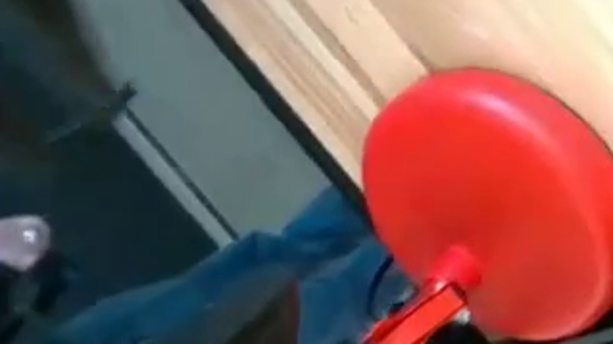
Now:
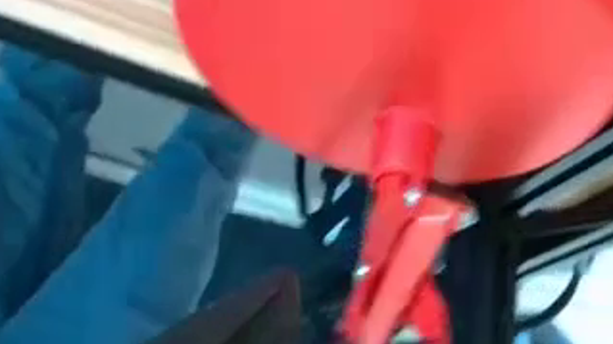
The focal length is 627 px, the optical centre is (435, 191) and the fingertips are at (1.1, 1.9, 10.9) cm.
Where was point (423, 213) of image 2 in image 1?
[441, 294]
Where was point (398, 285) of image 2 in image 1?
[405, 334]
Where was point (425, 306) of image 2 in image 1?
out of view
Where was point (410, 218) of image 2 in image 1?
[432, 296]
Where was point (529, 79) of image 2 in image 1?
[548, 275]
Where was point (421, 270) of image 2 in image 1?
[424, 329]
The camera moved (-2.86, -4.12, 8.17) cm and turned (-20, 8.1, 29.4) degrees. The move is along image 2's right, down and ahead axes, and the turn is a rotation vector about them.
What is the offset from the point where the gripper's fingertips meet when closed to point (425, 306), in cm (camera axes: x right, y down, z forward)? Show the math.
Same point in image 1: out of view, so can't triangulate
Depth by eye ≈ 18.2 cm
Right of the camera = (x − centre x) × depth / focal length = (425 − 435) × 18.2 / 627 = -0.3 cm
Down from the camera = (y − centre y) × depth / focal length = (306 − 191) × 18.2 / 627 = 3.3 cm
Offset = (right, down, depth) − fingertips = (-0.3, 3.3, 18.2) − (1.1, 1.9, 10.9) = (-1.4, 1.4, 7.3) cm
If I closed now, would that point be between the fingertips? no
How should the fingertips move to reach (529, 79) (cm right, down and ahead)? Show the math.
Same point in image 1: (548, 275)
Lens distortion: small
Without the rotation = (548, 275) rotated by (20, -8.1, -29.4) degrees = (434, 18)
Disparity in x = 434 − 529 = -95 px
Pixels from centre = 434 − 435 = -1 px
Depth = (focal length × move right − pixels from centre × move ahead) / disparity = (627 × (-2.86) − (-1) × 8.17) / (-95) = (-1793.22 − (-8.17)) / (-95) = -1785.05 / (-95) = 18.8 cm
Right of the camera = (x − centre x) × depth / focal length = (529 − 435) × 18.8 / 627 = 2.8 cm
Down from the camera = (y − centre y) × depth / focal length = (79 − 191) × 18.8 / 627 = -3.4 cm
Offset = (right, down, depth) − fingertips = (2.8, -3.4, 18.8) − (1.1, 1.9, 10.9) = (1.7, -5.3, 7.9) cm
If I closed now, would that point be between the fingertips? no
